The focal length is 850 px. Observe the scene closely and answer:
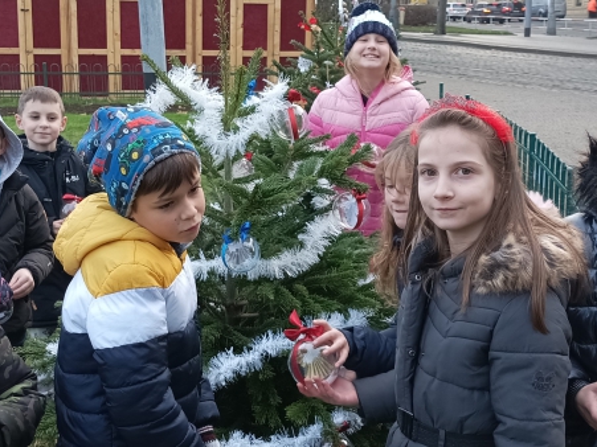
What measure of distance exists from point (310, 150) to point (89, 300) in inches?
55.4

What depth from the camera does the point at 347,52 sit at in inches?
213

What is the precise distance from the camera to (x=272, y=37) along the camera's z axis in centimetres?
1689

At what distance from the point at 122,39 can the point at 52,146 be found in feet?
41.2

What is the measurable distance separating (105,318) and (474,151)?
110 cm

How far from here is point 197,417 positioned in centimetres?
276

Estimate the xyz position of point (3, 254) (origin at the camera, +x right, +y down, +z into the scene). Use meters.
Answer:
(-1.38, 0.15, 3.98)

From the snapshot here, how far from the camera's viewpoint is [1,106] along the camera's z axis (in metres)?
15.3

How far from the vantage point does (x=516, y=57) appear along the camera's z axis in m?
30.5

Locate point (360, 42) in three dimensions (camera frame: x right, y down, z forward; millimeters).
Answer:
(377, -1096, 5181)

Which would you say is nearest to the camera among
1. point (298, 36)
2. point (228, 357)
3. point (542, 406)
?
point (542, 406)

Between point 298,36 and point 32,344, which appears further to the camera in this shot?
point 298,36

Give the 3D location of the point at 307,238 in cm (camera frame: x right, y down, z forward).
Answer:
(4, 6, 332)

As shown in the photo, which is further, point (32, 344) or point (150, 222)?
point (32, 344)

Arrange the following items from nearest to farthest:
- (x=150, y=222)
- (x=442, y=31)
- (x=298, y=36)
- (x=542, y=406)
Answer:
(x=542, y=406), (x=150, y=222), (x=298, y=36), (x=442, y=31)

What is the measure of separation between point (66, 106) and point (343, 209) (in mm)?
12885

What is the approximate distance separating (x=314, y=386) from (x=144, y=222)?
0.72 m

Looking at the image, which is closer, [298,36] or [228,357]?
[228,357]

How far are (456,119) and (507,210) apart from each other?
29cm

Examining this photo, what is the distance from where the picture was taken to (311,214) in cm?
342

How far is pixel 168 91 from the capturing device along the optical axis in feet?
11.2

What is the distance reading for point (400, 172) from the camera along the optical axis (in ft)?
10.5

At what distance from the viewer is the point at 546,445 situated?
210 centimetres
